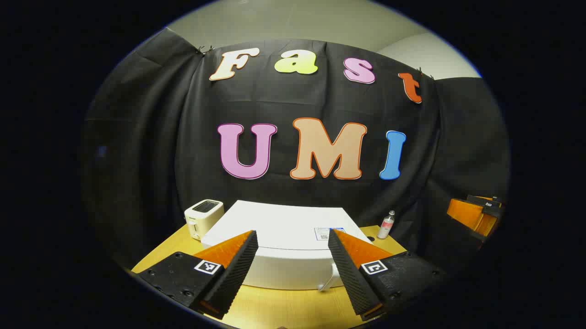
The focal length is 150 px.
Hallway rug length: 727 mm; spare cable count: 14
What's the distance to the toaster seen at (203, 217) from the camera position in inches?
18.6 inches.
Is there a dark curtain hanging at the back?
Yes, there is.
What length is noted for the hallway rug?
727 mm
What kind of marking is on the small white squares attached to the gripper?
They carry black-and-white square patterns like fiducial markers.
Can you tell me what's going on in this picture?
A fisheye view shows a gripper's two jaws in front of a table with a large white box-like object, a small white appliance and a bottle, with colorful letters on a black cloth behind.
